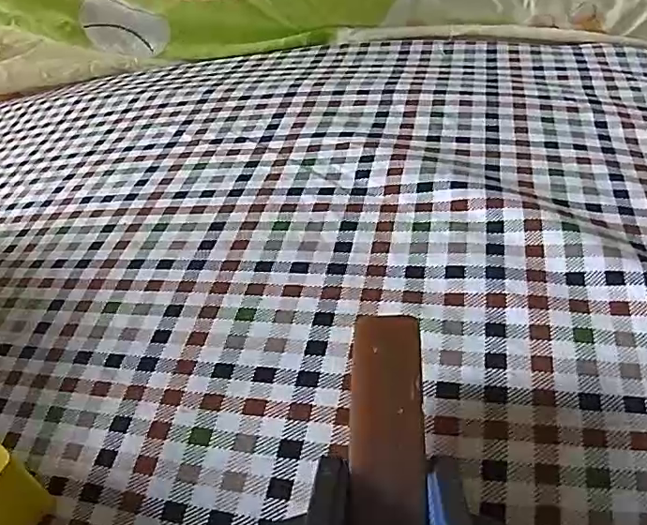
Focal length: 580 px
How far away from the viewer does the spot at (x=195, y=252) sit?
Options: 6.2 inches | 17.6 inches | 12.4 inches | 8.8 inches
8.8 inches

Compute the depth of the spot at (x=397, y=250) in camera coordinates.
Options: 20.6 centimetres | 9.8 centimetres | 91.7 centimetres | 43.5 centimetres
20.6 centimetres

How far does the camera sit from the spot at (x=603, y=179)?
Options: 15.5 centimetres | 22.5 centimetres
22.5 centimetres

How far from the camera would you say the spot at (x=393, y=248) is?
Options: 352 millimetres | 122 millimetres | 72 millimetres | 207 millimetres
207 millimetres

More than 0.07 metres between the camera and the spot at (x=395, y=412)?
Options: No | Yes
Yes

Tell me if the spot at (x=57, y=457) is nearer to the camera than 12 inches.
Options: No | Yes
Yes

